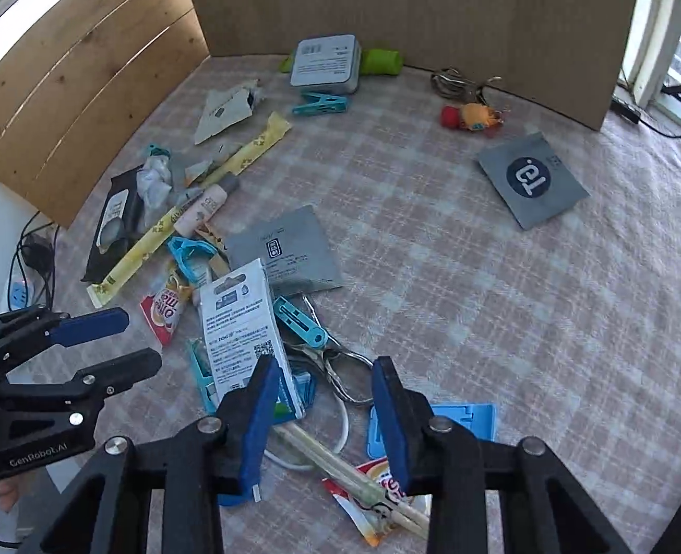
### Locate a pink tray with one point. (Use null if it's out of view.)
null

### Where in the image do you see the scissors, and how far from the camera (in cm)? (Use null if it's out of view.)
(339,370), 19.8 centimeters

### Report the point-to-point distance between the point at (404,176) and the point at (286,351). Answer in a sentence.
The point at (404,176) and the point at (286,351) are 15.7 centimeters apart.

